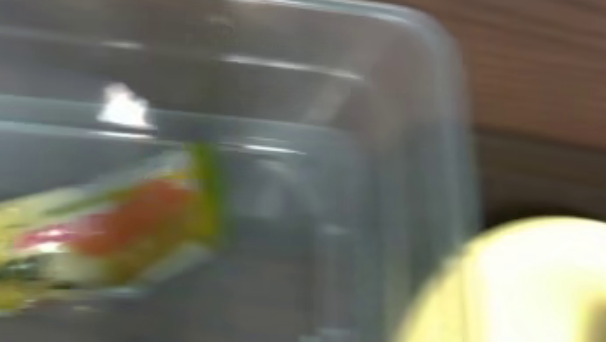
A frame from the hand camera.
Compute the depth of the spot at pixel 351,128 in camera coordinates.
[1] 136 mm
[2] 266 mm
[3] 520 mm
2
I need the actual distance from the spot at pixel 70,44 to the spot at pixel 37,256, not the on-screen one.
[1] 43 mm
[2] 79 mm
2
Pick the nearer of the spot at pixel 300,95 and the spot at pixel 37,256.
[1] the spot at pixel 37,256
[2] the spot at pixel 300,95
1
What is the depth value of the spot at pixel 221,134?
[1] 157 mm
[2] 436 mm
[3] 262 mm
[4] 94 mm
3
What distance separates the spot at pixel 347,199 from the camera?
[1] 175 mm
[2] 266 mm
2
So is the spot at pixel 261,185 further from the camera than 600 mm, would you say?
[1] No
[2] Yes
1
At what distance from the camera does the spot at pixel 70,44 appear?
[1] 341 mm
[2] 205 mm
2
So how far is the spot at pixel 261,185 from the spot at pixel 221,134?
30 mm.
